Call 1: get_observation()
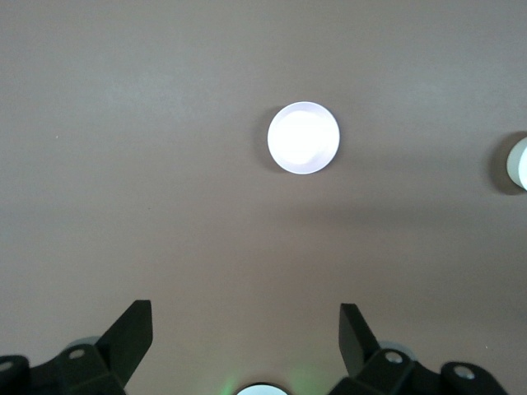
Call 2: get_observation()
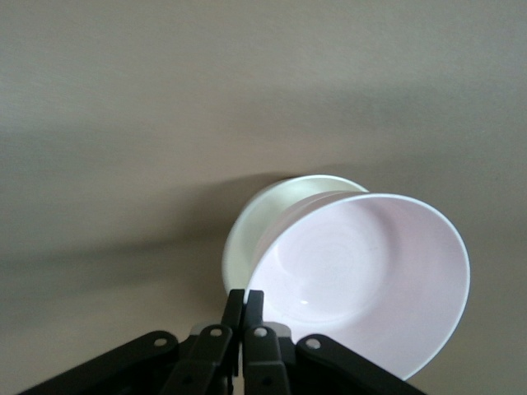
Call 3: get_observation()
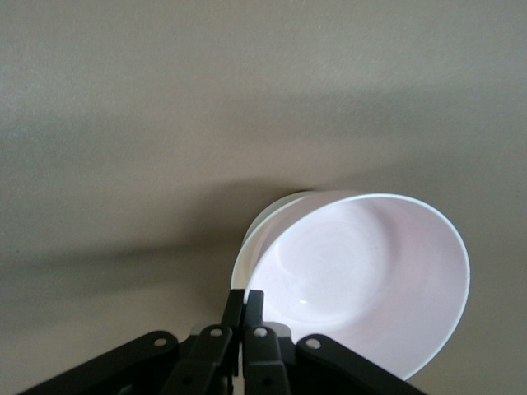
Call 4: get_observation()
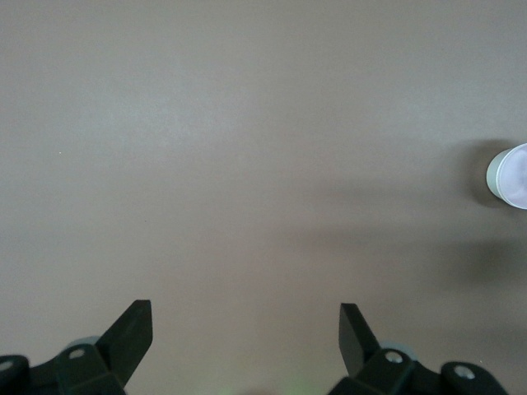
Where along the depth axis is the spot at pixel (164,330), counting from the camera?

The camera depth at the spot at pixel (164,330) is 660mm.

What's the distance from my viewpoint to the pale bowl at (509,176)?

From the viewpoint of this photo, the pale bowl at (509,176) is 556mm away.

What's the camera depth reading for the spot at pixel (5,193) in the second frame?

Relative to the camera, the spot at pixel (5,193) in the second frame sits at a depth of 205mm.

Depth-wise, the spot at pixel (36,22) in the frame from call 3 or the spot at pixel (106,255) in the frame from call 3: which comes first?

The nearer to the camera, of the spot at pixel (36,22) in the frame from call 3 and the spot at pixel (106,255) in the frame from call 3, is the spot at pixel (36,22) in the frame from call 3.

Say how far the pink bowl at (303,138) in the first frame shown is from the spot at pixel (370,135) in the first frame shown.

The distance of the pink bowl at (303,138) in the first frame shown from the spot at pixel (370,135) in the first frame shown is about 122mm.

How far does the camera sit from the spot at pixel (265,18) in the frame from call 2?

The estimated depth of the spot at pixel (265,18) in the frame from call 2 from the camera is 206mm.

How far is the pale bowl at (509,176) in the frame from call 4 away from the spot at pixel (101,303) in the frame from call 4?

The segment joining the pale bowl at (509,176) in the frame from call 4 and the spot at pixel (101,303) in the frame from call 4 has a length of 812mm.

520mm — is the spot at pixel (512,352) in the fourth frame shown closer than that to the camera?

No

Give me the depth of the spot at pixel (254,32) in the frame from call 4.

Relative to the camera, the spot at pixel (254,32) in the frame from call 4 sits at a depth of 574mm.

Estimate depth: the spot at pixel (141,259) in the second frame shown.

The spot at pixel (141,259) in the second frame shown has a depth from the camera of 233mm.

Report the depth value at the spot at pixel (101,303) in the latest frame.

Along the camera's viewing axis, the spot at pixel (101,303) in the latest frame is 652mm out.

